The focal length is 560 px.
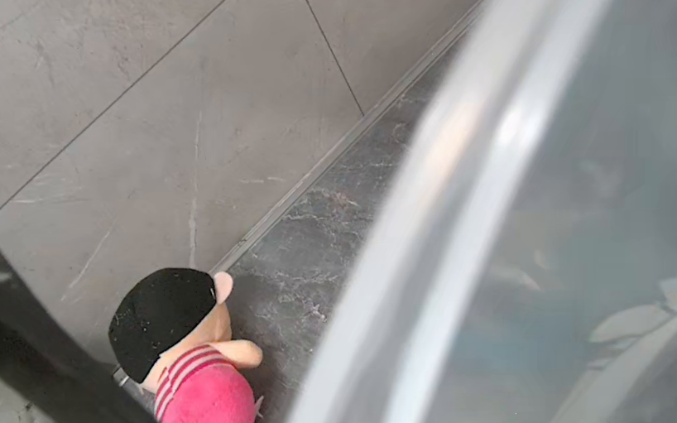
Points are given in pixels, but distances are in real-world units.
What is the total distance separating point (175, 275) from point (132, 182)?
0.443 feet

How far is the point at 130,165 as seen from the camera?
0.578m

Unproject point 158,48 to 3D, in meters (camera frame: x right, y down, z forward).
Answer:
(-0.175, -0.145, 0.549)

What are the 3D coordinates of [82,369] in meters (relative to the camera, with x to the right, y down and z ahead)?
(-0.044, 0.025, 0.093)

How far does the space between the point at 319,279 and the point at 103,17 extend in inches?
11.64

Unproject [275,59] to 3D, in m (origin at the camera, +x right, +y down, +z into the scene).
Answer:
(-0.071, -0.152, 0.621)

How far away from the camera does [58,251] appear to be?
0.568 meters

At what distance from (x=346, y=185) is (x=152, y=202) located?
211mm

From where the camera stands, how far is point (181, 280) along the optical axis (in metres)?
0.502

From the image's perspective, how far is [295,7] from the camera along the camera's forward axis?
61.2 cm

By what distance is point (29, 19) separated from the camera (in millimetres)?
484

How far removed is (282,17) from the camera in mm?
608

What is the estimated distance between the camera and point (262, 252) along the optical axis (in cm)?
59.1

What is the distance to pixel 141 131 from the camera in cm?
57.0

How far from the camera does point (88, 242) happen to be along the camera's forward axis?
1.907 ft
